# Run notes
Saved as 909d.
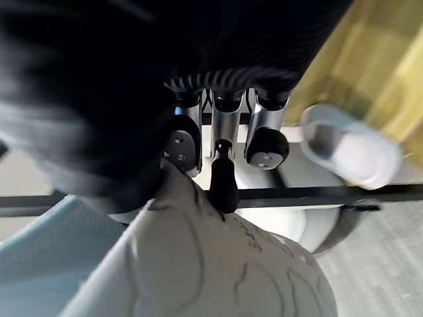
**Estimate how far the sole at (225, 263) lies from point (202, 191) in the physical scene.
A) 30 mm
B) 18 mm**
A

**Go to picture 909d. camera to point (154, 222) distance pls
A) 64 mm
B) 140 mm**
A

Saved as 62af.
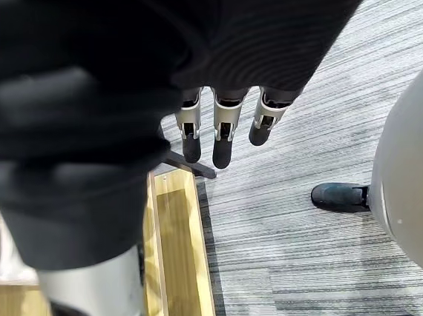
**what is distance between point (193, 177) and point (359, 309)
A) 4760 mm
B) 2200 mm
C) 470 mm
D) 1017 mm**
C

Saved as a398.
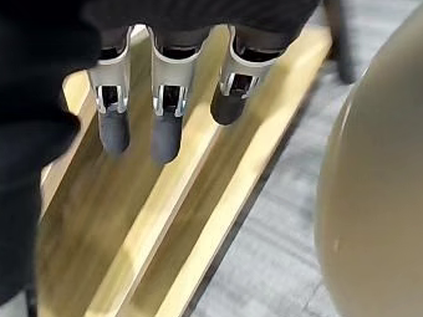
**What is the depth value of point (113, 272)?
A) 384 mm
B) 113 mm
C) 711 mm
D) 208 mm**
A

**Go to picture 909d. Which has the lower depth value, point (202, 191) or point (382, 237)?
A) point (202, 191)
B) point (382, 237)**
A

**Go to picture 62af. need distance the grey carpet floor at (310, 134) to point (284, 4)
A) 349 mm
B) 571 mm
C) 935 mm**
B

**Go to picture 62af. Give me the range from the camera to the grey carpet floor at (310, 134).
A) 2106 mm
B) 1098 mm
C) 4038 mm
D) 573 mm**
D

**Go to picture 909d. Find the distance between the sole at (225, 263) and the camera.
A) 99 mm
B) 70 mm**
B

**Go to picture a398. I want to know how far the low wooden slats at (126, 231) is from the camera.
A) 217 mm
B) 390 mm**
B

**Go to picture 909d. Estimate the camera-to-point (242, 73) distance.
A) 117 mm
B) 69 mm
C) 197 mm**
B

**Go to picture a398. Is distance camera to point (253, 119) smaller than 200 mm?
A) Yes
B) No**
B

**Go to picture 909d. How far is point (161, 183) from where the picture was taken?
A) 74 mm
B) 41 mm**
A

